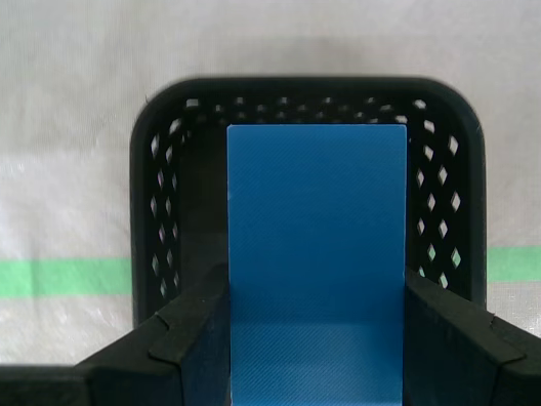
Query: Looking at this photo, is the surface at 451,27 or the surface at 363,300 farther from where the picture was taken? Tell me briefly.
Result: The surface at 451,27 lies farther out.
Query: For this image, determine the depth of the surface at 379,216. Report lengths in cm. Tell me briefly.
Result: Around 9.1 centimeters.
Query: the camera and the surface at 434,388 more than 4 centimeters apart? (yes/no)
Result: yes
